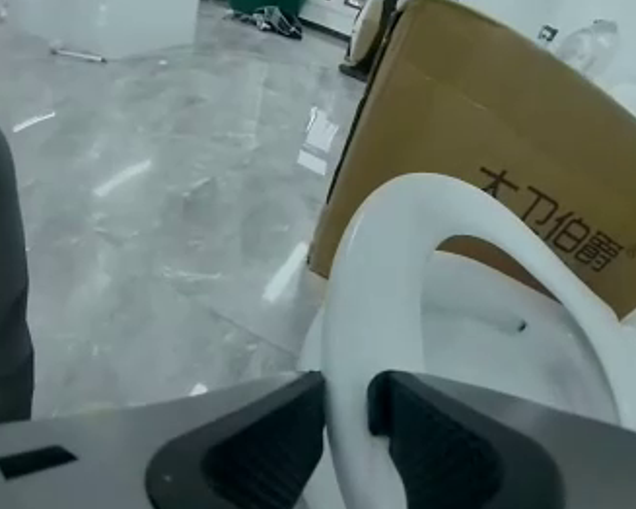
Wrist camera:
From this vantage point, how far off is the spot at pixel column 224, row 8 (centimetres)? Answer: roughly 288.3 centimetres
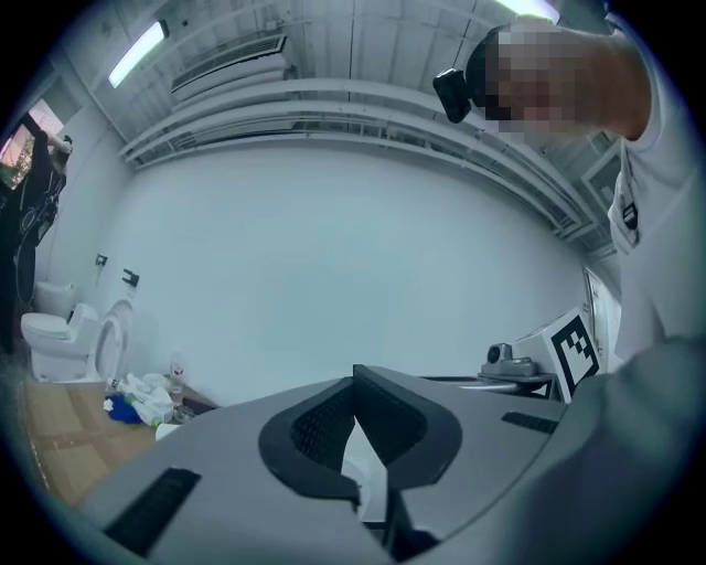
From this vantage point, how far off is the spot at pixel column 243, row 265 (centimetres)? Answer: roughly 79.5 centimetres
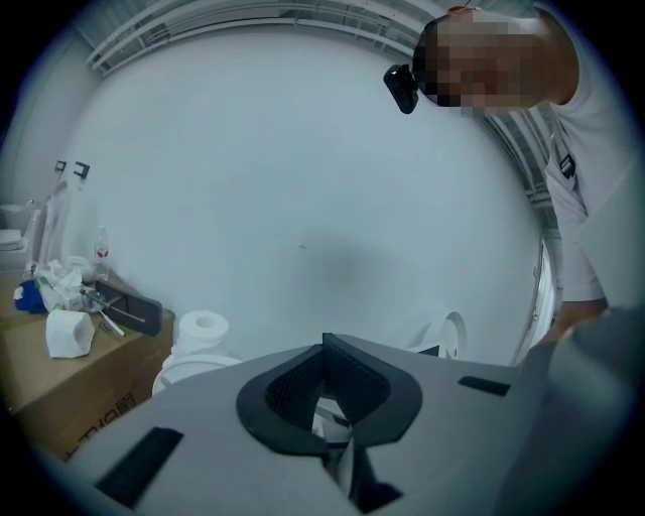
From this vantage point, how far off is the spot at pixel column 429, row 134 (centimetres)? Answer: roughly 55.0 centimetres
